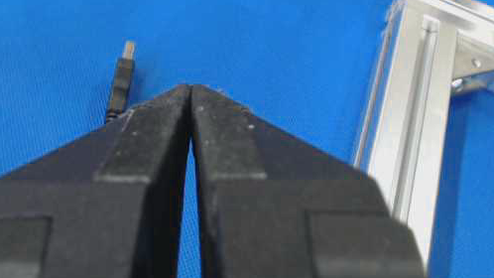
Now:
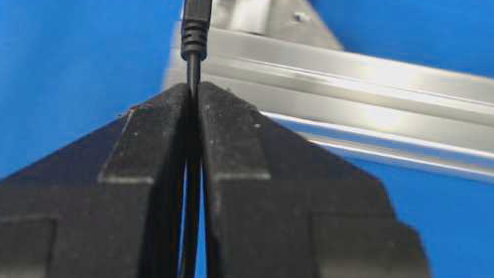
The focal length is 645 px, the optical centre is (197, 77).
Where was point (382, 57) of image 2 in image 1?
out of view
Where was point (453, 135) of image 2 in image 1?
out of view
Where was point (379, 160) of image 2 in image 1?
out of view
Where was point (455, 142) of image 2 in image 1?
out of view
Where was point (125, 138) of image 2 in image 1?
on the gripper
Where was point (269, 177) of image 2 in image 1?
on the gripper
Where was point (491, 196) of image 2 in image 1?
out of view
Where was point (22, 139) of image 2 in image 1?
out of view
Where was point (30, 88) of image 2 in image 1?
out of view
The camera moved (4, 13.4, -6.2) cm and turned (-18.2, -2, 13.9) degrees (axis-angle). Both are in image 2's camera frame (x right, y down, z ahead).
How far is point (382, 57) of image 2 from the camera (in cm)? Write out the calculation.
Same point in image 1: out of view, so can't triangulate
Estimated depth ≈ 26.0 cm
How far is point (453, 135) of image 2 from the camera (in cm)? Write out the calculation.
Same point in image 1: out of view, so can't triangulate
Estimated depth ≈ 21.9 cm
